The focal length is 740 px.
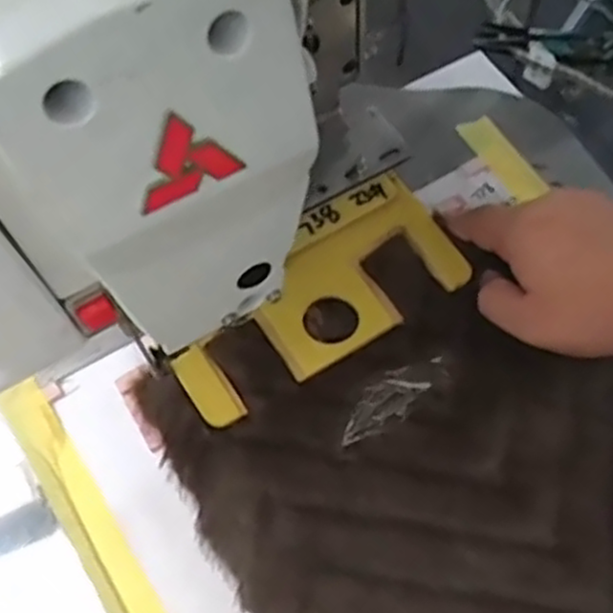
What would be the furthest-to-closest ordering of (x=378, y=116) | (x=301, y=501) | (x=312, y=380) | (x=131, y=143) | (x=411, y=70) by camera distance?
(x=411, y=70)
(x=378, y=116)
(x=312, y=380)
(x=301, y=501)
(x=131, y=143)

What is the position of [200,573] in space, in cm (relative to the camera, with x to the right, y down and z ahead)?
(-5.4, 13.7, 37.8)

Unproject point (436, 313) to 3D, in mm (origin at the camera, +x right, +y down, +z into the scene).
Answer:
(77, 4, 438)

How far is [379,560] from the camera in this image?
1.198 feet

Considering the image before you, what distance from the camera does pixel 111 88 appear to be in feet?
0.728

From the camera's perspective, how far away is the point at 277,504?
1.267 ft

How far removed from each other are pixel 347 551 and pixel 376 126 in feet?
0.894

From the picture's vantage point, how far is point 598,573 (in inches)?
13.80

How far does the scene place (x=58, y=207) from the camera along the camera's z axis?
0.247m

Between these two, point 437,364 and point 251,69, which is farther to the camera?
point 437,364

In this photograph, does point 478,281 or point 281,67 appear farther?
point 478,281

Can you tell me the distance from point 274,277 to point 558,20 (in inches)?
16.30

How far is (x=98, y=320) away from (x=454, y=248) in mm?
233

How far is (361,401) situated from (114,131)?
23.1 centimetres

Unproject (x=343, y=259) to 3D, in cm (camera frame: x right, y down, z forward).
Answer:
(2.3, -2.8, 45.7)

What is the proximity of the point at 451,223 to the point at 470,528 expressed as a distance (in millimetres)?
188

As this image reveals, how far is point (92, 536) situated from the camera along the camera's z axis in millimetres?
396

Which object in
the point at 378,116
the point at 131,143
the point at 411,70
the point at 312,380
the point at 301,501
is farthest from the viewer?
the point at 411,70

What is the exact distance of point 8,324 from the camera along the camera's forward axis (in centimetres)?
27.8

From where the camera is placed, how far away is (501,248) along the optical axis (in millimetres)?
404

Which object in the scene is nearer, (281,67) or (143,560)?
(281,67)

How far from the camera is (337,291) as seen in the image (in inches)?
17.61

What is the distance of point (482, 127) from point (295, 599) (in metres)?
0.335
